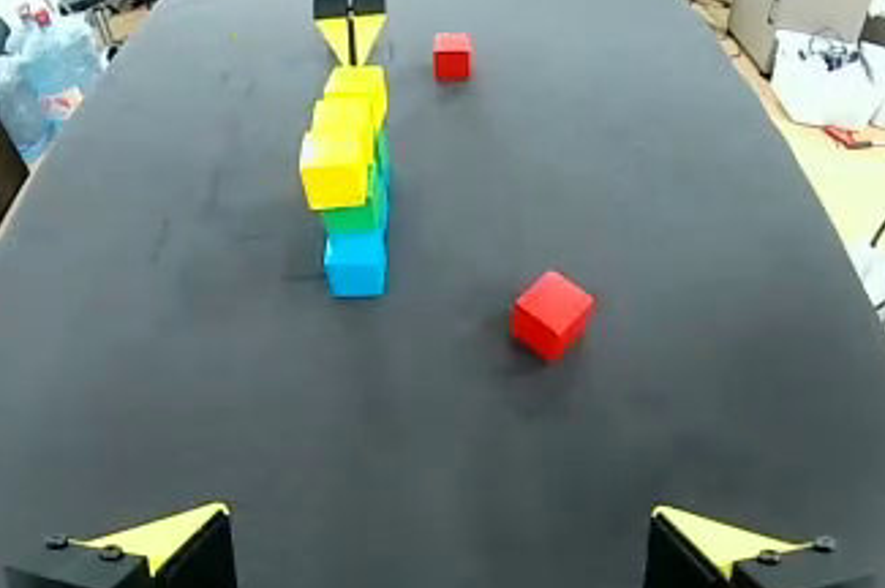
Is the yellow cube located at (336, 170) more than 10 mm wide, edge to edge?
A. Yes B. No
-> A
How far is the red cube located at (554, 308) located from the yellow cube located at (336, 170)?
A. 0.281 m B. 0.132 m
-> B
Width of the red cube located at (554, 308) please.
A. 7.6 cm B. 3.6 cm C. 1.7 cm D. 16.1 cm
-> B
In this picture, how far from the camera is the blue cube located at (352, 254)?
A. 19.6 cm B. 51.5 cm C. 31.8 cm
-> C
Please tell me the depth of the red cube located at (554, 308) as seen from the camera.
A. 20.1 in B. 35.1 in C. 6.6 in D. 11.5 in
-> D
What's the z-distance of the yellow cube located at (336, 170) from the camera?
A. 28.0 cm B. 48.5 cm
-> A
